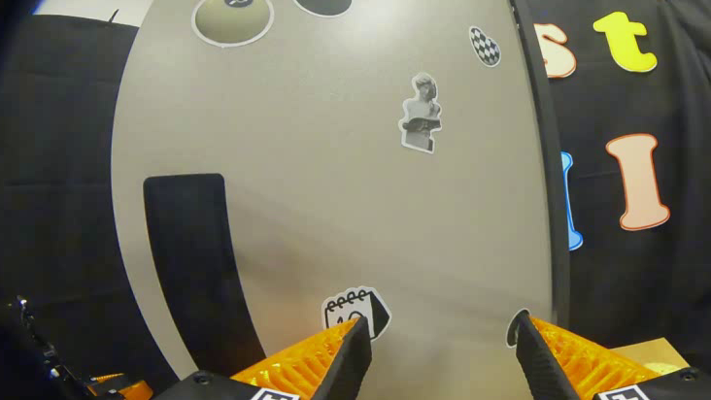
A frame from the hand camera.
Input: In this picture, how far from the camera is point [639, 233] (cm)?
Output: 57.2 cm
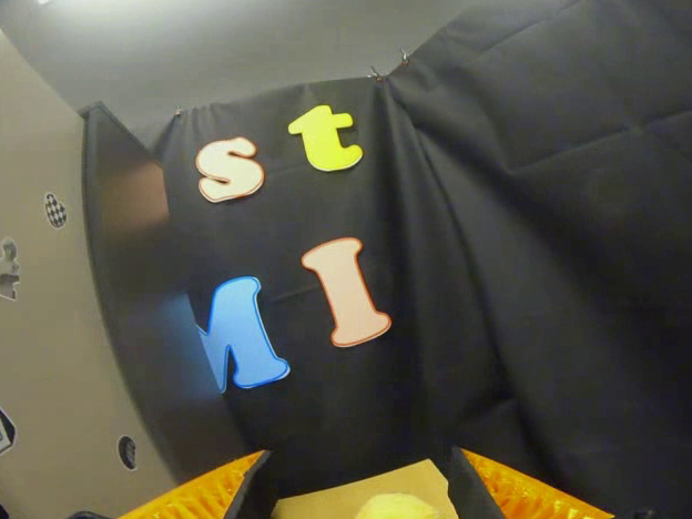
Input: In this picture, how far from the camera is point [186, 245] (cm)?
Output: 90.5 cm
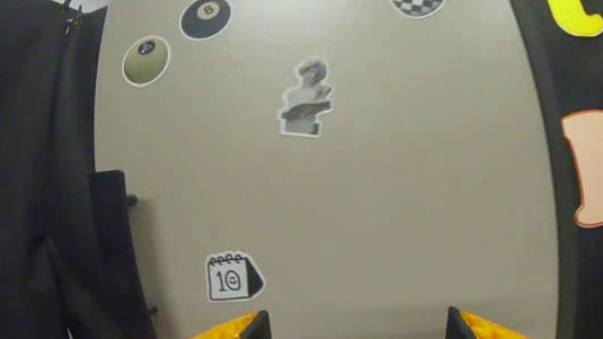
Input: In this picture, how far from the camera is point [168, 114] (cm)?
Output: 23.9 cm
